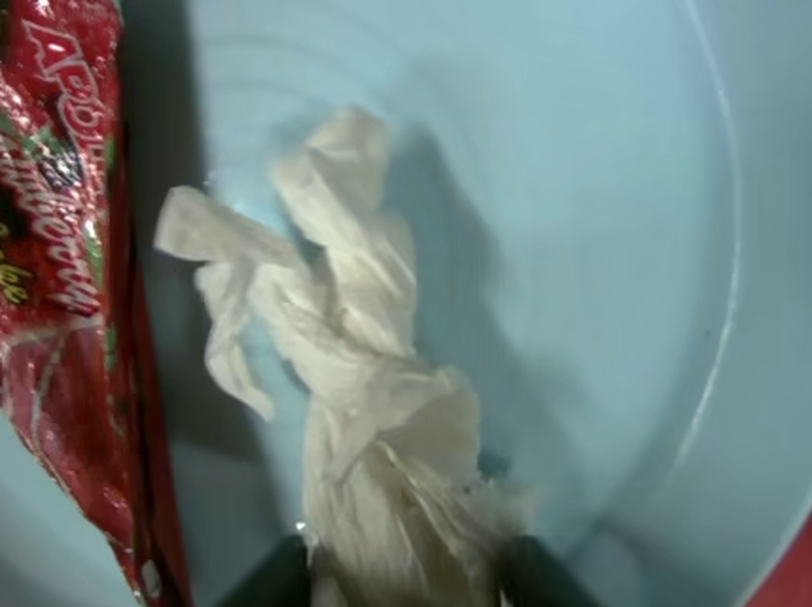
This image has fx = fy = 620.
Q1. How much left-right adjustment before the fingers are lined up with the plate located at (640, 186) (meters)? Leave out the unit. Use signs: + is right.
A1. +0.033

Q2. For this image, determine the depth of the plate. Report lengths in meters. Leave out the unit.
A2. 0.087

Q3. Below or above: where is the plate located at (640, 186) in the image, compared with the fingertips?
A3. above

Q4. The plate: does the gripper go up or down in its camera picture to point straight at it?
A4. up

